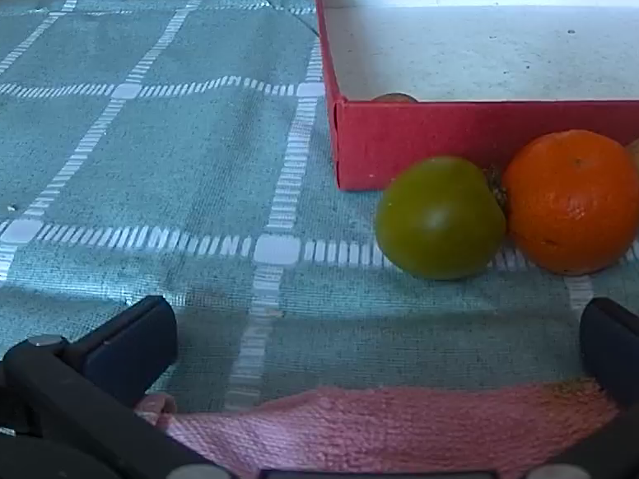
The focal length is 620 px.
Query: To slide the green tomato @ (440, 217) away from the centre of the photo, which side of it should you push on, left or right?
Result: left
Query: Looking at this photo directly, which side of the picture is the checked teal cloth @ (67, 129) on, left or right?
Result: left
